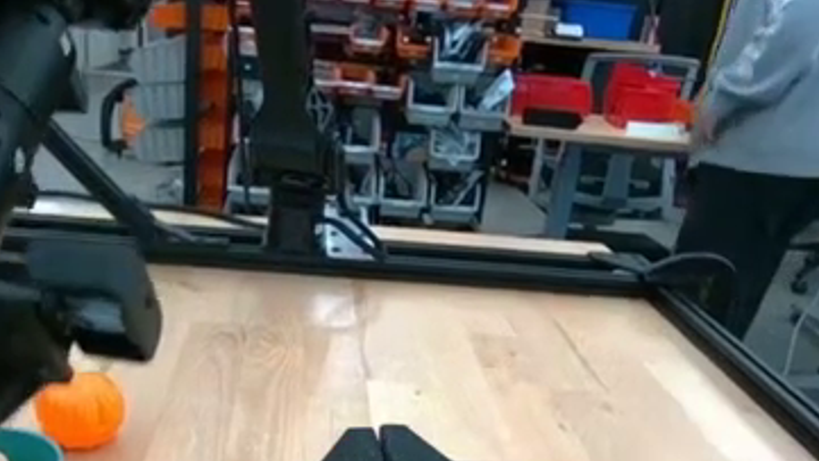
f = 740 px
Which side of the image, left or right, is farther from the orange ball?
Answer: Right
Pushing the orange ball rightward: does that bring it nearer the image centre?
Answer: Yes
